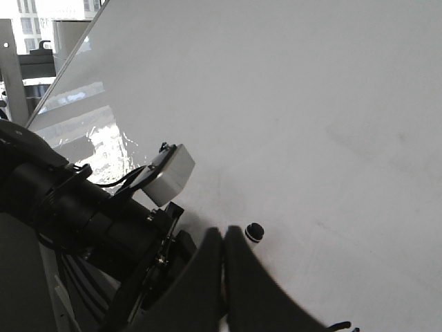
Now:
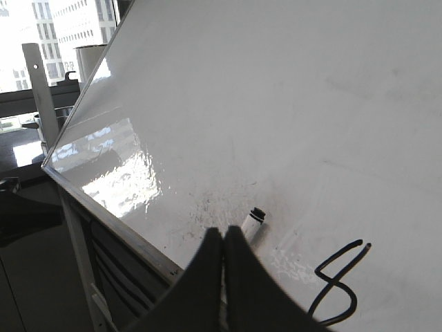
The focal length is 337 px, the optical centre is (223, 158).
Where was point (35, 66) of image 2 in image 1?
[6, 45]
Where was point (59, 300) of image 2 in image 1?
[18, 290]
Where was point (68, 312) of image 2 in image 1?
[27, 302]
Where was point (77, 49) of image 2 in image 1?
[54, 22]
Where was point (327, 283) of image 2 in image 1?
out of view
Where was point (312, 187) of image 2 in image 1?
[301, 249]
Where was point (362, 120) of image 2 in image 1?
[361, 185]
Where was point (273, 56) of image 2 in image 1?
[270, 86]
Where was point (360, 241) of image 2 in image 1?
[349, 323]
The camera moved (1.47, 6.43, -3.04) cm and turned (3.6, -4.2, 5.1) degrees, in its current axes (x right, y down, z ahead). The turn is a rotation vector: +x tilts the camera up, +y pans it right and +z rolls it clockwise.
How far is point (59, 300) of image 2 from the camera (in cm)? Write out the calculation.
In image 1: (18, 290)
Lens distortion: small
With the camera's turn undone = (18, 290) rotated by (-3.6, 4.2, -5.1) degrees = (58, 326)
Shift in y = 326 - 300 = 26 px
Pixels from centre = 326 - 158 = 168 px
Depth = (focal length · move down - pixels from centre · move ahead) / shift = (337 · 6.43 - 168 · (-3.04)) / 26 = (2166.91 - (-510.72)) / 26 = 2677.63 / 26 = 103.0 cm
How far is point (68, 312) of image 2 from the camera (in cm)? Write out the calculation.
In image 1: (27, 302)
Lens distortion: small
With the camera's turn undone = (27, 302) rotated by (-3.6, 4.2, -5.1) degrees = (68, 338)
Shift in y = 338 - 312 = 26 px
Pixels from centre = 338 - 158 = 180 px
Depth = (focal length · move down - pixels from centre · move ahead) / shift = (337 · 6.43 - 180 · (-3.04)) / 26 = (2166.91 - (-547.2)) / 26 = 2714.11 / 26 = 104.4 cm
